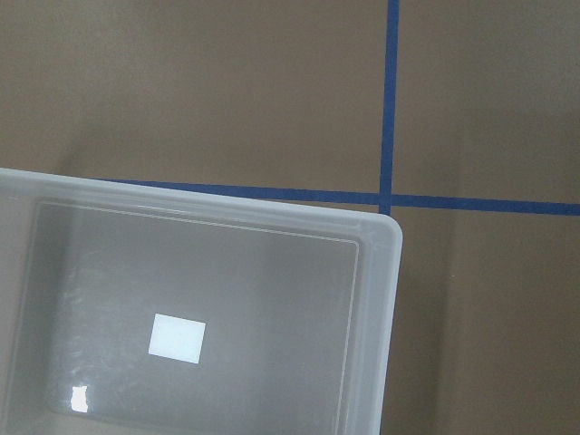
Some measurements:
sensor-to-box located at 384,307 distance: 0.261 m
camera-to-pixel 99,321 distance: 0.372 m
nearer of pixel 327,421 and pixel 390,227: Pixel 390,227
